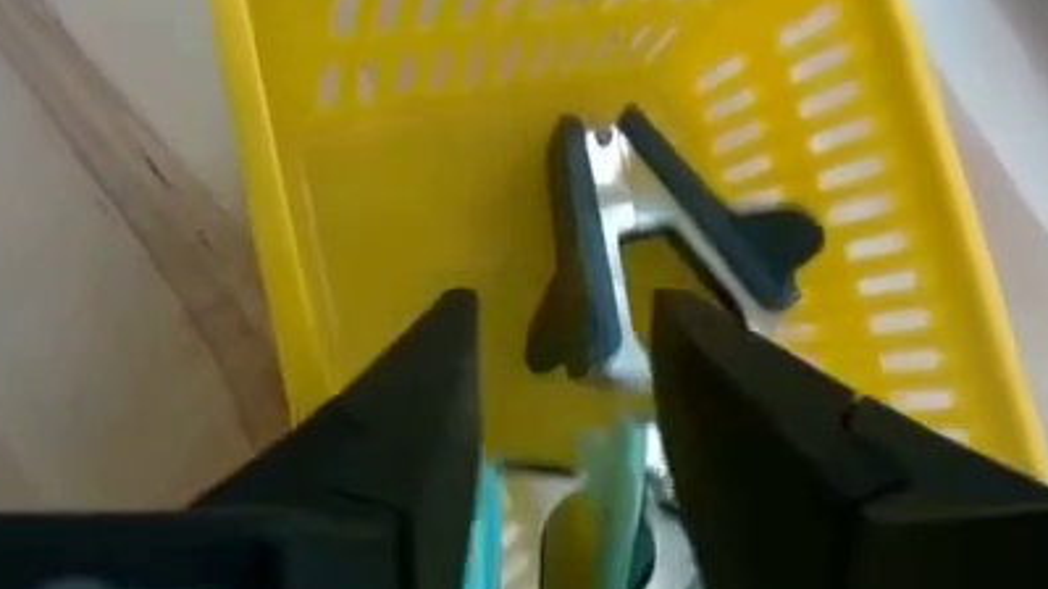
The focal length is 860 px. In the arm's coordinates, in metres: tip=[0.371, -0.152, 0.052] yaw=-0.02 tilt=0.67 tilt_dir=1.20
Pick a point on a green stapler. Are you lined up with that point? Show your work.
Green stapler: at (615, 498)
Going straight down, the gripper lands at: (469, 367)
Gap right in the image ~ 0.021 m
Gap up in the image ~ -0.024 m
Image right, in the arm's axes = (cos(yaw), sin(yaw)) = (cos(-0.02), sin(-0.02)) = (1.000, -0.020)
Image up, in the arm's axes = (-sin(yaw), cos(yaw)) = (0.020, 1.000)
Move = gap right * image right + gap up * image up = 0.021 * (1.000, -0.020) + (-0.024) * (0.020, 1.000) = (0.021, -0.024) m
New position = tip + move = (0.371, -0.152) + (0.021, -0.024) = (0.392, -0.176) m
Length of the move = sqrt(0.021**2 + (-0.024)**2) = 0.032 m
Lined up (within 0.02 m)? 0.032 >= 0.02, so no
